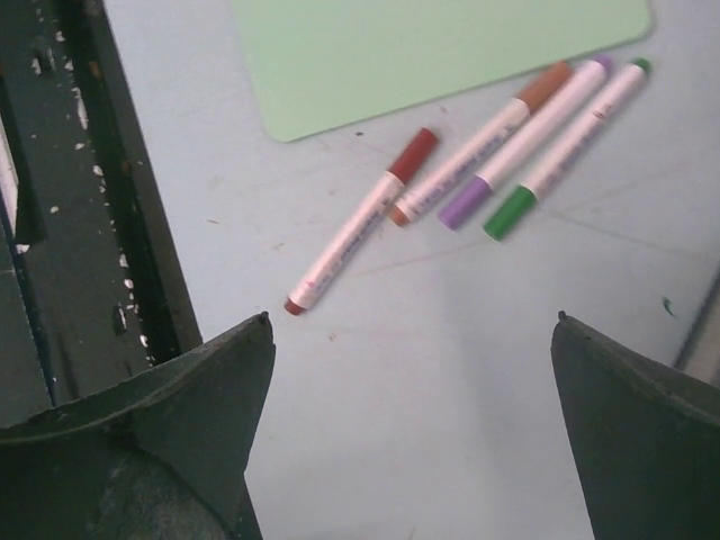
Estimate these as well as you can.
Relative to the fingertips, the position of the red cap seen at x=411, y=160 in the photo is higher.
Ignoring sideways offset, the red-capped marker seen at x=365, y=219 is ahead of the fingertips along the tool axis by 104 millimetres.
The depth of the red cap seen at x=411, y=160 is 261 millimetres.
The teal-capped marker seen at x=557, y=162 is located 151 millimetres from the end effector's fingertips.
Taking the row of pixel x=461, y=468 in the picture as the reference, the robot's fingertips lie above it.
